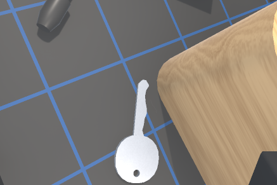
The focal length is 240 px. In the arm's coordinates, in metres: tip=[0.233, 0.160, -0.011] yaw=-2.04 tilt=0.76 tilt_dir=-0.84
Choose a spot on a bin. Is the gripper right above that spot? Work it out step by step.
Bin: pixel (260, 99)
Where the gripper would land if lowered straight down: (97, 155)
Error right in the image ≈ 0.045 m
Error up in the image ≈ 0.025 m
Image right, in the arm's axes = (cos(yaw), sin(yaw)) = (cos(-2.04), sin(-2.04)) = (-0.452, -0.892)
Image up, in the arm's axes = (-sin(yaw), cos(yaw)) = (0.892, -0.452)
Move = error right × image right + error up × image up = 0.045 × (-0.452, -0.892) + 0.025 × (0.892, -0.452) = (0.002, -0.051) m
Goal = tip + move = (0.233, 0.160) + (0.002, -0.051) = (0.235, 0.109) m
Length of the move = √(0.002² + (-0.051)²) = 0.051 m
Lined up (within 0.02 m)? 0.051 ≥ 0.02, so no
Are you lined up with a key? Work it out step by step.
Key: pixel (137, 146)
Where the gripper would land if lowered straight down: (97, 155)
Error right in the image ≈ 0.023 m
Error up in the image ≈ 0.004 m
Image right, in the arm's axes = (cos(yaw), sin(yaw)) = (cos(-2.04), sin(-2.04)) = (-0.452, -0.892)
Image up, in the arm's axes = (-sin(yaw), cos(yaw)) = (0.892, -0.452)
Move = error right × image right + error up × image up = 0.023 × (-0.452, -0.892) + 0.004 × (0.892, -0.452) = (-0.007, -0.022) m
Goal = tip + move = (0.233, 0.160) + (-0.007, -0.022) = (0.226, 0.138) m
Length of the move = √((-0.007)² + (-0.022)²) = 0.023 m
Lined up (within 0.02 m)? 0.023 ≥ 0.02, so no
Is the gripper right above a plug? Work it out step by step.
Plug: pixel (54, 8)
Where the gripper would land if lowered straight down: (97, 155)
Error right in the image ≈ -0.027 m
Error up in the image ≈ 0.077 m
Image right, in the arm's axes = (cos(yaw), sin(yaw)) = (cos(-2.04), sin(-2.04)) = (-0.452, -0.892)
Image up, in the arm's axes = (-sin(yaw), cos(yaw)) = (0.892, -0.452)
Move = error right × image right + error up × image up = -0.027 × (-0.452, -0.892) + 0.077 × (0.892, -0.452) = (0.081, -0.011) m
Goal = tip + move = (0.233, 0.160) + (0.081, -0.011) = (0.314, 0.149) m
Length of the move = √(0.081² + (-0.011)²) = 0.082 m
Lined up (within 0.02 m)? 0.082 ≥ 0.02, so no
